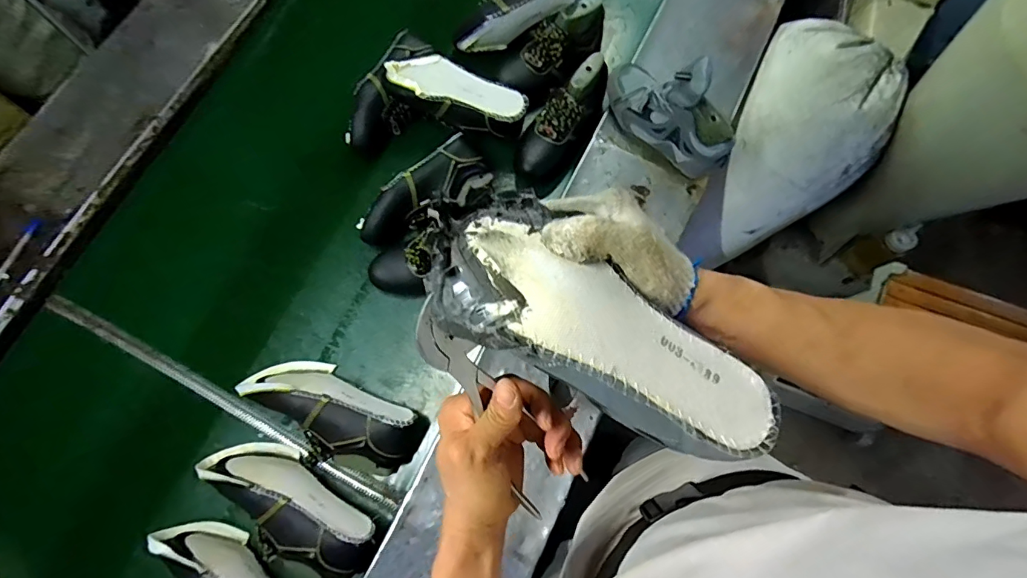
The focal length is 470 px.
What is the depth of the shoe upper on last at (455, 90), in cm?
89.1
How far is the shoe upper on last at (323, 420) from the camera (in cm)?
78.7
